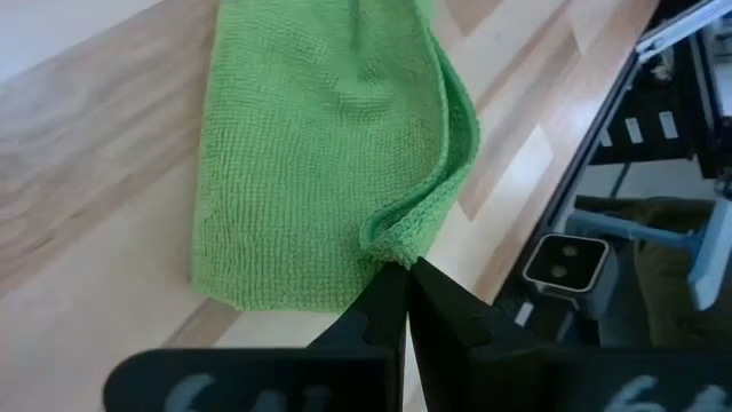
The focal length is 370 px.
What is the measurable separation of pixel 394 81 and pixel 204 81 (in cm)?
7.5

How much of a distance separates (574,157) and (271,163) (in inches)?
10.89

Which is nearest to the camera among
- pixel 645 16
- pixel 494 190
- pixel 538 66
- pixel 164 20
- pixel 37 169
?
pixel 37 169

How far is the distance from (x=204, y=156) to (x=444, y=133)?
0.090 metres

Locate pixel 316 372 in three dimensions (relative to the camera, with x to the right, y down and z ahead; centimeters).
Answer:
(-0.5, 1.5, 3.5)

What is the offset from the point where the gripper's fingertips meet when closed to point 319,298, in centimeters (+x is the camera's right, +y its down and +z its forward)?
(-2.8, 1.2, 2.1)

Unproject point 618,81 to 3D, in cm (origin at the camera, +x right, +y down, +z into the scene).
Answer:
(25.4, -13.1, 37.5)

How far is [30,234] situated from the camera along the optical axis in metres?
0.109

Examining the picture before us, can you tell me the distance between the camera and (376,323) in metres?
0.066

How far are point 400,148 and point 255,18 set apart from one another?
7.7 centimetres

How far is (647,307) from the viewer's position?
1.078 m

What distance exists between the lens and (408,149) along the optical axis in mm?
148

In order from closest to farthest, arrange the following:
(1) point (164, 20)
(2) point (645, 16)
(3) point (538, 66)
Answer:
1. (1) point (164, 20)
2. (3) point (538, 66)
3. (2) point (645, 16)

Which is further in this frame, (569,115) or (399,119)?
(569,115)

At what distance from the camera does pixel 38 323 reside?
0.362 feet

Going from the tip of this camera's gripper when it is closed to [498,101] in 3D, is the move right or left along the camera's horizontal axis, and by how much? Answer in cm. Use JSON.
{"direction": "right", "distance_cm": 7.7}

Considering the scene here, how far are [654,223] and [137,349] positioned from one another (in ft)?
3.720

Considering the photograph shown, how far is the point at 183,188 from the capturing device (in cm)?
13.4

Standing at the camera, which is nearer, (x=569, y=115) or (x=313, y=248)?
(x=313, y=248)

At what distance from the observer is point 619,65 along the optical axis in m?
0.376

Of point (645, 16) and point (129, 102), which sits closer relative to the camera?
point (129, 102)

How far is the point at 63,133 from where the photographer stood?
114mm

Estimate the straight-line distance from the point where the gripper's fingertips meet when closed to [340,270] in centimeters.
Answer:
3.0

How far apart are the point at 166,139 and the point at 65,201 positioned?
0.036m

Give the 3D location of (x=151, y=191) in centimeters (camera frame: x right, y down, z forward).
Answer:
(-7.6, -0.6, 12.8)

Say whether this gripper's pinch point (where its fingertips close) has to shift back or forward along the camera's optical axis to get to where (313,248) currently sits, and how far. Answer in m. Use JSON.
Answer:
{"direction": "forward", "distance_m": 0.025}

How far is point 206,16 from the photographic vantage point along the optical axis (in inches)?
5.46
